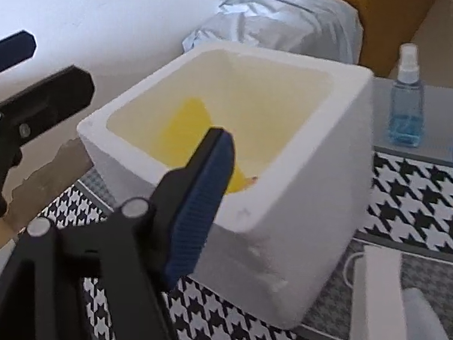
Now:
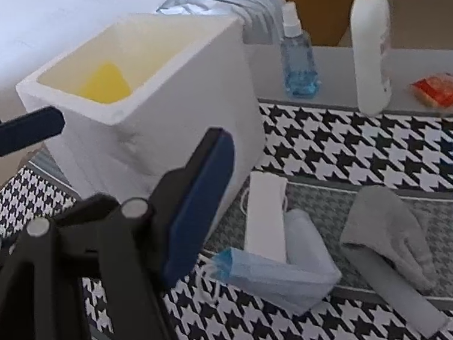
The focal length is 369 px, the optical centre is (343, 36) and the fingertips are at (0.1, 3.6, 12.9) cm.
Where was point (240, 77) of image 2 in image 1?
[363, 140]
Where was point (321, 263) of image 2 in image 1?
out of view
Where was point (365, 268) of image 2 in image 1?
out of view
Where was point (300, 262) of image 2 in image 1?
out of view
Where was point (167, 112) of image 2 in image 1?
[297, 206]
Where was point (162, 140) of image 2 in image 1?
[290, 240]
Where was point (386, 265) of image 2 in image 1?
out of view
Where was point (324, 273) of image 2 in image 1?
out of view
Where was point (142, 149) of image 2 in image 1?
[267, 251]
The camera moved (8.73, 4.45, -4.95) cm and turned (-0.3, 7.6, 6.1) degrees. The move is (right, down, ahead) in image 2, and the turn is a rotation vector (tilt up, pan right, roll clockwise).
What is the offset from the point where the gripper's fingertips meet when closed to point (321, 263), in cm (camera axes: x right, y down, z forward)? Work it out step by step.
Same point in image 1: out of view, so can't triangulate
Depth ≈ 24.1 cm
Right of the camera ≈ -1.7 cm
Down from the camera ≈ 17.2 cm
From the fingertips = (right, down, depth) - fingertips = (-1.7, 17.2, 24.1) - (0.1, 3.6, 12.9) = (-1.8, 13.6, 11.2) cm
If I closed now, would that point be between the fingertips? no
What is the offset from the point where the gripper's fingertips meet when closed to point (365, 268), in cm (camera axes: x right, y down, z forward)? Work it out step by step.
Same point in image 1: out of view, so can't triangulate
Depth ≈ 25.2 cm
Right of the camera ≈ 1.7 cm
Down from the camera ≈ 18.6 cm
From the fingertips = (right, down, depth) - fingertips = (1.7, 18.6, 25.2) - (0.1, 3.6, 12.9) = (1.6, 15.0, 12.3) cm
If I closed now, would that point be between the fingertips? no
